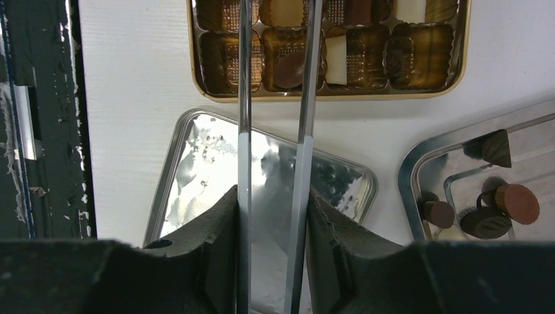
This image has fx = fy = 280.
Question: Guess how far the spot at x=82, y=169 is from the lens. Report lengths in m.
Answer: 0.270 metres

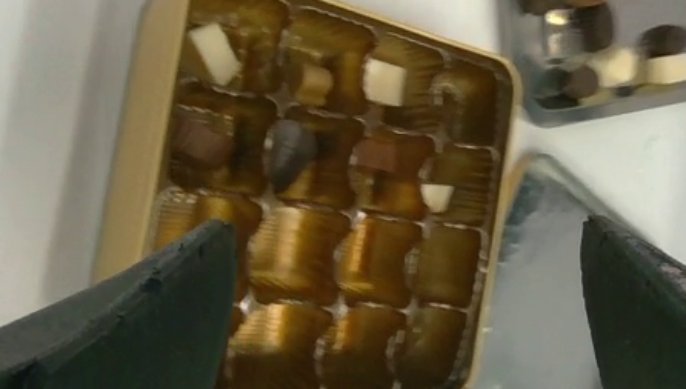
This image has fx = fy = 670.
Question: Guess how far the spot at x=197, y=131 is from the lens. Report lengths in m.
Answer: 0.283 metres

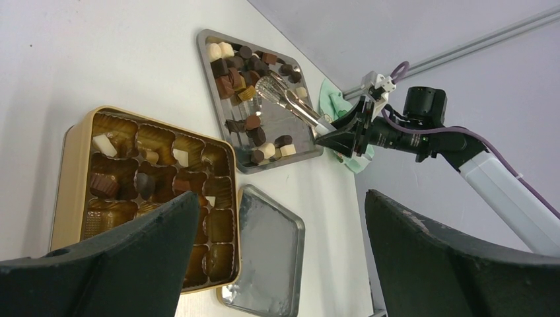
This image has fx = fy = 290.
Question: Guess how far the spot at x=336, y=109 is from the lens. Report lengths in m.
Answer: 0.869 metres

